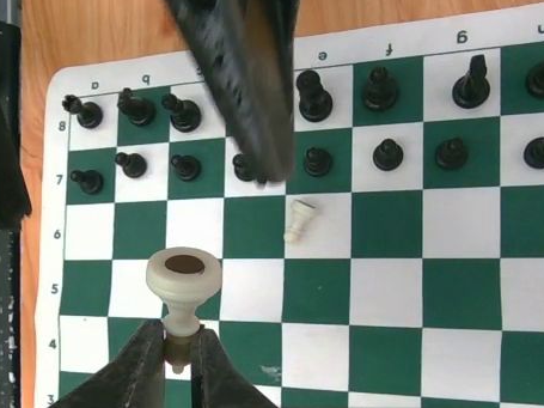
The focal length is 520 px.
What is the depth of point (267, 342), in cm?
29.7
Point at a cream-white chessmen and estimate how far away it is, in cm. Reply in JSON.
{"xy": [300, 211], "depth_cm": 28.3}
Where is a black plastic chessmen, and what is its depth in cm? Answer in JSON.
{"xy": [470, 92], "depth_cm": 25.8}
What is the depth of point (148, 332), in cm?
13.7
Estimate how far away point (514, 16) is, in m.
0.265
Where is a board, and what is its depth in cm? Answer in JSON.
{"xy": [445, 302], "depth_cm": 26.8}
